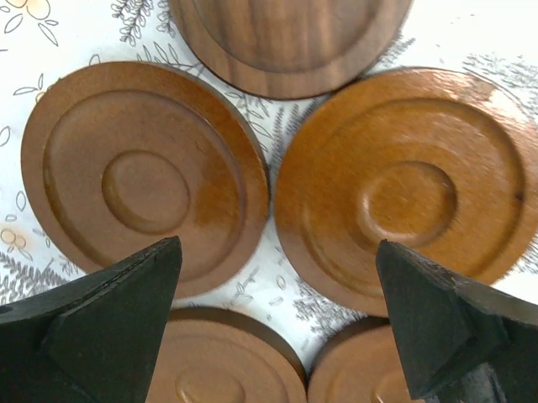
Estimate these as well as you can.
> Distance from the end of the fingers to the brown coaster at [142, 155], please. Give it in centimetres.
7.1
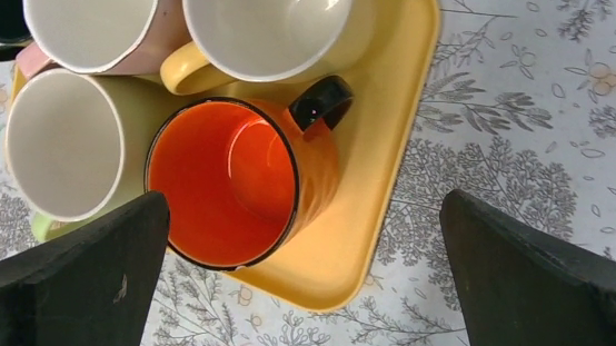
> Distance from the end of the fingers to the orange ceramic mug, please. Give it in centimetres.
17.7
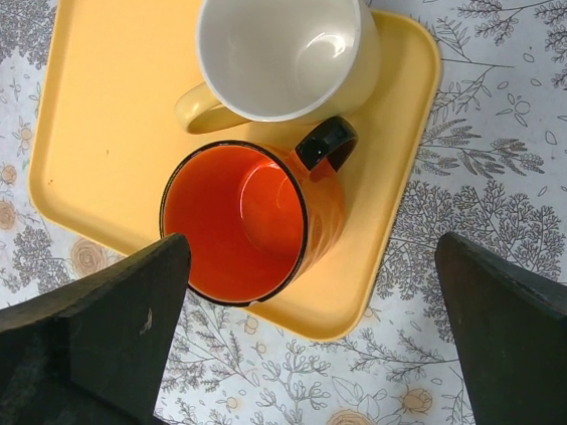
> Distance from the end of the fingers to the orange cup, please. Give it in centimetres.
16.5
